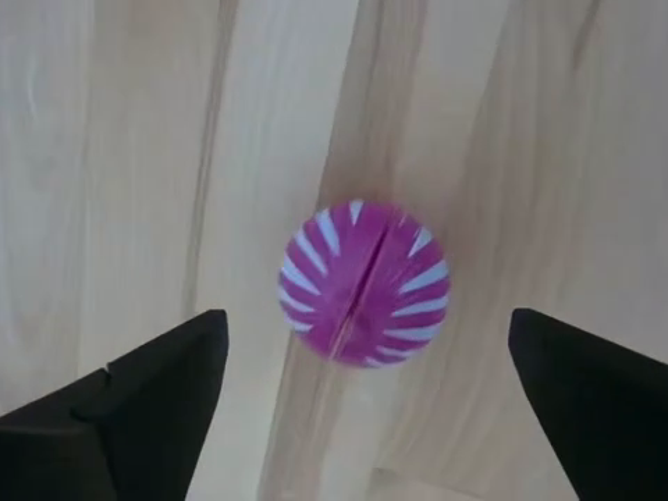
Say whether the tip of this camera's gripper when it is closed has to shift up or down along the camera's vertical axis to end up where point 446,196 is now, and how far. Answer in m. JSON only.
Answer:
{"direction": "up", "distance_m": 0.039}

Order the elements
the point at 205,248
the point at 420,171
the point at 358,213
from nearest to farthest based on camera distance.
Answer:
the point at 358,213 < the point at 420,171 < the point at 205,248

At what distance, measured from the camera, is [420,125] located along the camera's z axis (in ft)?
0.509

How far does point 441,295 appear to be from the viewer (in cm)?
13.6

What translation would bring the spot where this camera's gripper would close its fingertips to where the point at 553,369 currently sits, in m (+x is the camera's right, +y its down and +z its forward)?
(0.034, 0.004, -0.020)

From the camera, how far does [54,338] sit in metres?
0.202

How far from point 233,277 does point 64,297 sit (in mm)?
80

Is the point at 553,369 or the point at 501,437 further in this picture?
the point at 501,437

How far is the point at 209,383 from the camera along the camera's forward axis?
0.094 meters

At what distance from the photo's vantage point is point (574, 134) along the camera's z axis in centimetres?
14.8

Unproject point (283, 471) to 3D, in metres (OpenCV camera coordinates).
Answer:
(-0.023, 0.098, 0.199)

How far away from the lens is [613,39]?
140mm

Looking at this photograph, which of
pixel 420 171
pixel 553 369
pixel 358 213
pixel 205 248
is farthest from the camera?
pixel 205 248

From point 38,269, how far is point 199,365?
0.487 feet

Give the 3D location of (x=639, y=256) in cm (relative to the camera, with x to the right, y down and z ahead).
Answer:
(10.4, 0.2, 15.3)

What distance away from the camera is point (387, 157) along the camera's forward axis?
0.523ft

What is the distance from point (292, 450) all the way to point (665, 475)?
0.514 feet

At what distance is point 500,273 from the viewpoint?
0.162 metres

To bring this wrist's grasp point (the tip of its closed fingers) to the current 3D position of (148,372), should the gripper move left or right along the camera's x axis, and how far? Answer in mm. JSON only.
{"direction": "left", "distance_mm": 39}

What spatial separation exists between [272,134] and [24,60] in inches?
4.04

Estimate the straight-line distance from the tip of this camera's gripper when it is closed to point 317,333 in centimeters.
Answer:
3.0

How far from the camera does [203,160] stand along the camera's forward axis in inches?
6.71

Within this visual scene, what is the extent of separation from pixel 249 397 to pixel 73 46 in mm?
155

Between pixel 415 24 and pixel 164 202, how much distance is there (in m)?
0.112

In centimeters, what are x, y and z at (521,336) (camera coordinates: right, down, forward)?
(4.2, 1.9, 10.2)

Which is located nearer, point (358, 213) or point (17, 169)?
point (358, 213)
